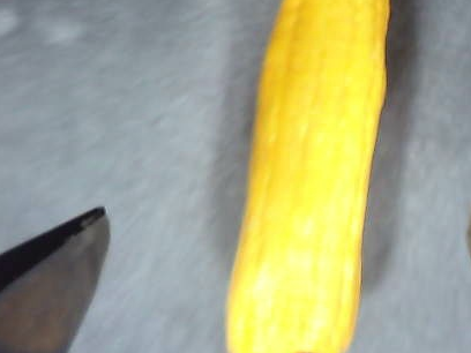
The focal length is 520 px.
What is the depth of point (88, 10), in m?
0.189
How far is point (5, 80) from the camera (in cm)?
19.6
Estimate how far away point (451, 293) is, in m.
0.182
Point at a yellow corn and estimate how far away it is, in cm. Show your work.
Location: (296, 279)
Edge pixels: (253, 149), (370, 166)
Size in pixels = sqrt((370 - 253)**2 + (166 - 149)**2) = 118 px
Real size ~ 3.5 cm
Distance from the camera = focal length * real size / size in pixels = 520 * 3.5 / 118 = 15.4 cm
